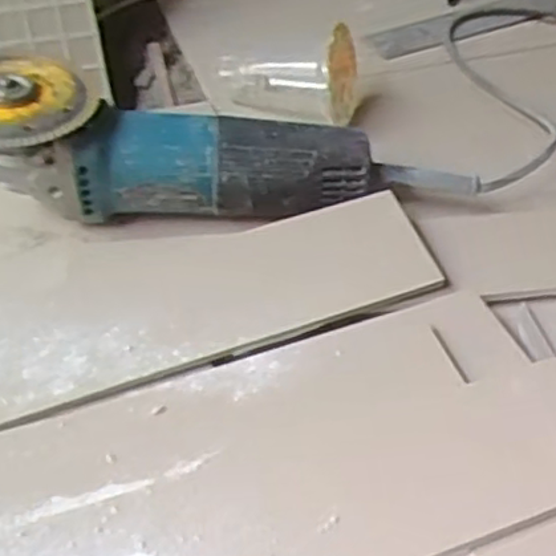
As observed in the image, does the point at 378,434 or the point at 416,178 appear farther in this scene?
the point at 416,178

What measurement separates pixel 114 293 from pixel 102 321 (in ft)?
0.060

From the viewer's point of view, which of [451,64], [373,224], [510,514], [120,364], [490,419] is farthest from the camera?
[451,64]

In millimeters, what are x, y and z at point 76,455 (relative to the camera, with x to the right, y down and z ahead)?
(-94, 83, 382)

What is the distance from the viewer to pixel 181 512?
35.5 cm

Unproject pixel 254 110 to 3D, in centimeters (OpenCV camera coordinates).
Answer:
(-1.8, -12.8, 63.7)

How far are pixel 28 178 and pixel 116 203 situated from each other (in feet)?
0.175

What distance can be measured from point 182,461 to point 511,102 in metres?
0.424

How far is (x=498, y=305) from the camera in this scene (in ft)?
1.632

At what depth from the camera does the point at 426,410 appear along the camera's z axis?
0.398 metres

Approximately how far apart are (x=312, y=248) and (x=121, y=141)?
0.133 m

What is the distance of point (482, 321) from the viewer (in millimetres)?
464

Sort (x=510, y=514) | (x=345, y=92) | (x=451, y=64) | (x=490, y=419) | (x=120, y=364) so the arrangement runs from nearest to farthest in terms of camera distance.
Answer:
(x=510, y=514) < (x=490, y=419) < (x=120, y=364) < (x=345, y=92) < (x=451, y=64)

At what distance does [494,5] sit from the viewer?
75.9 cm

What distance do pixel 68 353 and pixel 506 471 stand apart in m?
0.236

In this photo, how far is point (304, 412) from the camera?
1.311ft

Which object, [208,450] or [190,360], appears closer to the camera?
[208,450]

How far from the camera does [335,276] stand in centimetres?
48.2

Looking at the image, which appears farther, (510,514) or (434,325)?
(434,325)

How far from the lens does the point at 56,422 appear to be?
0.394m

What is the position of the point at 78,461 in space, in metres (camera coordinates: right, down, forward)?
(-0.092, 0.085, 0.380)

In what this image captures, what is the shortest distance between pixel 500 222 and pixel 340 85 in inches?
6.25

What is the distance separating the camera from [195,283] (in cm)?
47.0
